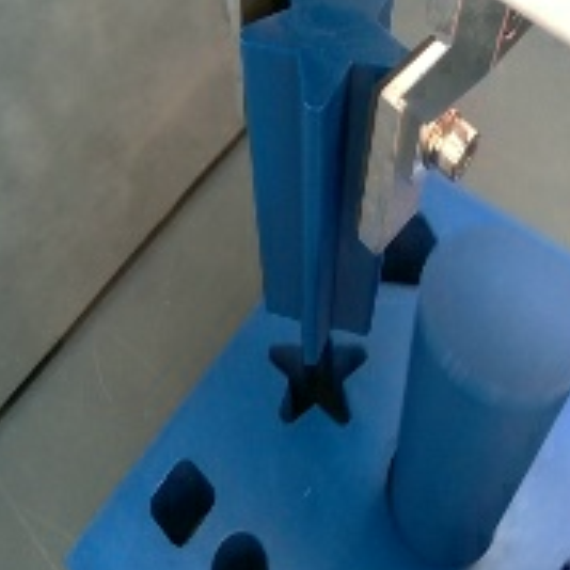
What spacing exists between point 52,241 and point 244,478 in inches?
7.01

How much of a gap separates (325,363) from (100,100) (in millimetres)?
199

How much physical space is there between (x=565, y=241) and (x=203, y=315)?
23.1cm

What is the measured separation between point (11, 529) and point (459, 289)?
25.1 cm

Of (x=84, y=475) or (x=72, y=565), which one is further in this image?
(x=84, y=475)

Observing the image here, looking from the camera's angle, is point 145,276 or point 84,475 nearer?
point 84,475

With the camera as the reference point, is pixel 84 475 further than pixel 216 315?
No

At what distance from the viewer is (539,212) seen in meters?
0.327

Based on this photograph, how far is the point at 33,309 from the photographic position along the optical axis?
0.302 meters

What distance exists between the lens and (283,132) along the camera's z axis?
135 millimetres

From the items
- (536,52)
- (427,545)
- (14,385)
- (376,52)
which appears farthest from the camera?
(536,52)

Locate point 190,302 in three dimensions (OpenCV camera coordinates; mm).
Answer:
(-60, 8, 321)

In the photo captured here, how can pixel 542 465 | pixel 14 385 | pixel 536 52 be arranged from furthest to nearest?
pixel 536 52 → pixel 14 385 → pixel 542 465

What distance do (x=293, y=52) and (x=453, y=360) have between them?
6.7 centimetres

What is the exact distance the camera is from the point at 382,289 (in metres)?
0.250

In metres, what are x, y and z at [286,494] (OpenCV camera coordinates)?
(0.001, 0.064, 0.208)

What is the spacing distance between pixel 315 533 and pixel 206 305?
148 mm

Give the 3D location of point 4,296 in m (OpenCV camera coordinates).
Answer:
(-0.164, 0.005, 0.293)

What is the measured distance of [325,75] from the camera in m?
0.119

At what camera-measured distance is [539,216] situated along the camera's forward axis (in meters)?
0.326

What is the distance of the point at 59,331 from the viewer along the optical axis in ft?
1.016

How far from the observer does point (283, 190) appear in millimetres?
148

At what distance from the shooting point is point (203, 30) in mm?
368
